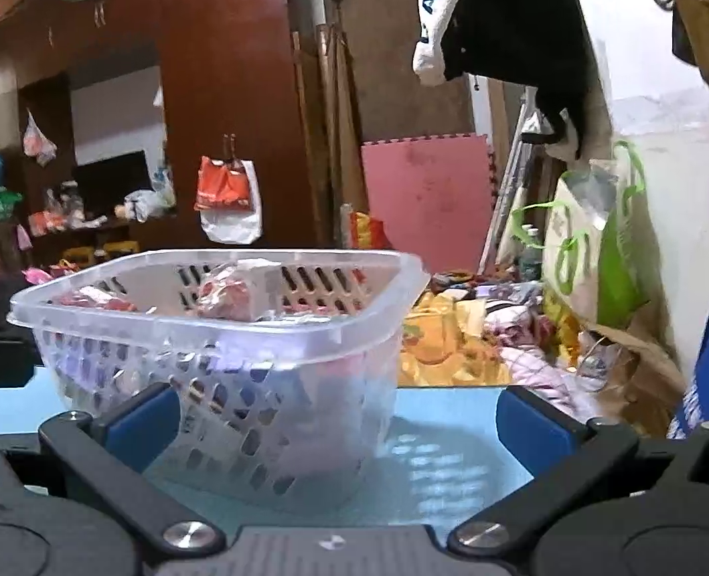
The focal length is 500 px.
Distance of the bench near x=446, y=453 from camera < 82 cm?
Answer: yes
How far is the surface at x=371, y=441 to the bench near x=446, y=453?
Answer: Roughly 6.2 cm.
Find which of the surface at x=255, y=176 and the surface at x=59, y=290 lies farther from the camera.
Answer: The surface at x=255, y=176 is the farther one.
What's the distance to the surface at x=691, y=220 from the camera position?
Answer: 72.2 cm.
Nearer to camera: the surface at x=436, y=181, or the surface at x=371, y=441?
Answer: The surface at x=371, y=441 is closer to the camera.
